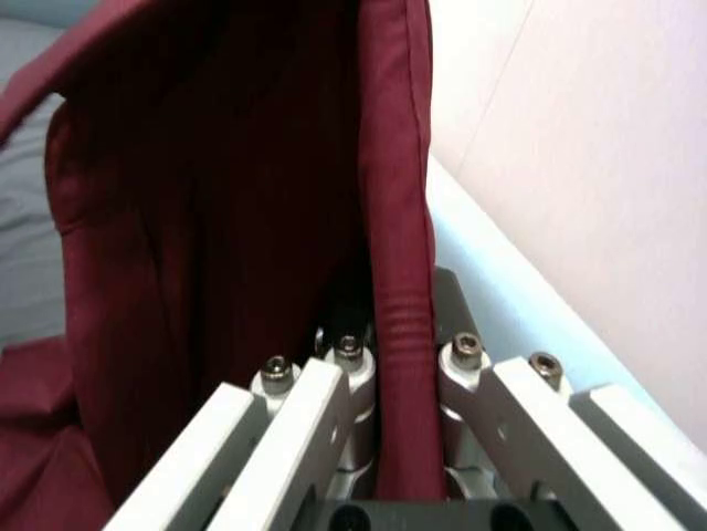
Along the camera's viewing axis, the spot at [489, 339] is 54 cm out.
